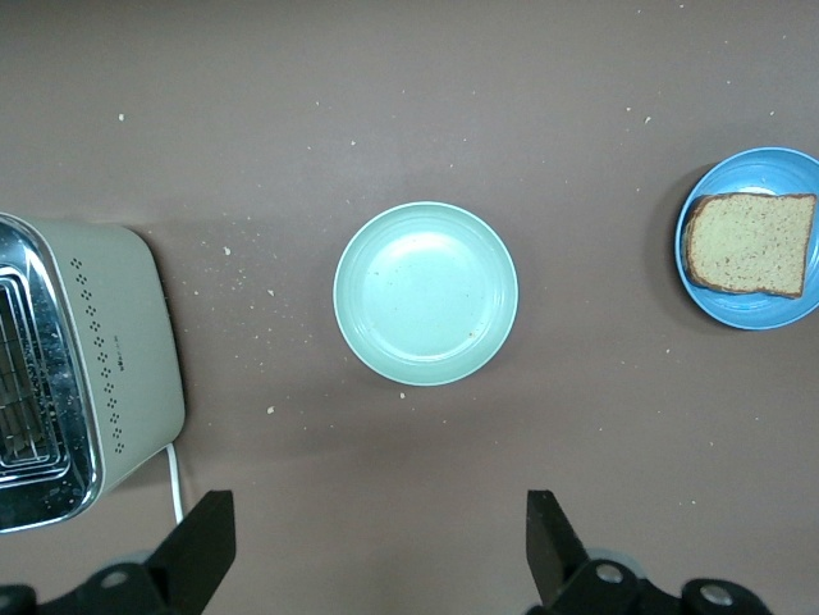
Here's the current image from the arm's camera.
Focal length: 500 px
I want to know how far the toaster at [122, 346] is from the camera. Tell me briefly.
Roughly 43.9 centimetres from the viewpoint.
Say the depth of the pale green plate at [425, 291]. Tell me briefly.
Maybe 55.2 centimetres.
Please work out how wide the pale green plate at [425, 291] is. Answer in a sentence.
It's about 20.0 centimetres across.
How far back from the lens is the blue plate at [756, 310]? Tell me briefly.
Roughly 56.0 centimetres from the viewpoint.
